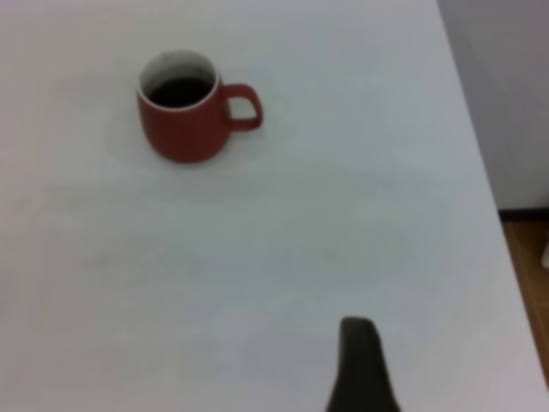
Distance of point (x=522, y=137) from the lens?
about 1123mm

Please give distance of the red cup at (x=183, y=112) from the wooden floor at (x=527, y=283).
about 1335mm

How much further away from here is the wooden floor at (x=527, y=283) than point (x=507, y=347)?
about 1030mm

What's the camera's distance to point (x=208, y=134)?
about 538mm

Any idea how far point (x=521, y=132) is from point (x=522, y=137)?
about 21mm

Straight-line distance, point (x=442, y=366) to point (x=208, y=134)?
about 314mm

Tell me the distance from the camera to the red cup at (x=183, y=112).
about 499mm

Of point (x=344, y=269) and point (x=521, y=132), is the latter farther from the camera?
yes

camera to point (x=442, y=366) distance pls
about 469mm

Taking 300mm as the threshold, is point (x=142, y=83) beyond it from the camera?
yes

